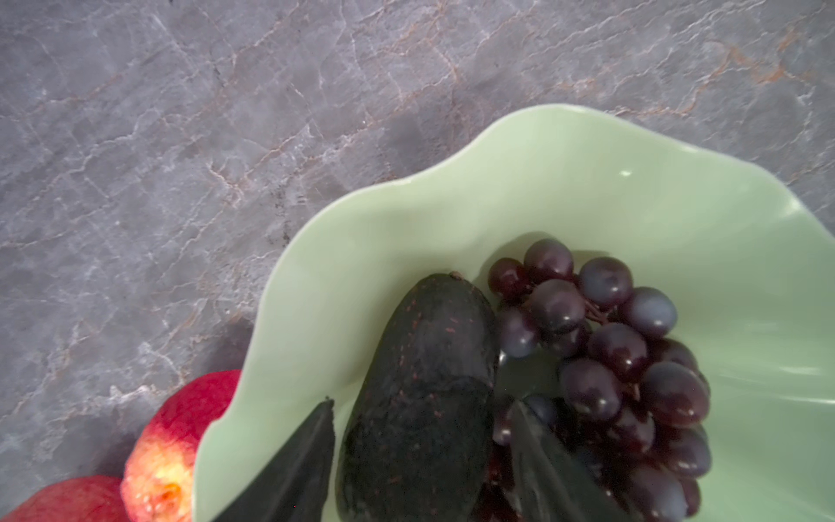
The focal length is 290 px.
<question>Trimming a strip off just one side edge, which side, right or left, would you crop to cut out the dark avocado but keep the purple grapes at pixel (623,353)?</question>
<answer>Left.</answer>
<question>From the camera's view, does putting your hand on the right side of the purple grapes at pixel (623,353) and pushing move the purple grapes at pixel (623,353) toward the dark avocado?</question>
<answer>Yes.</answer>
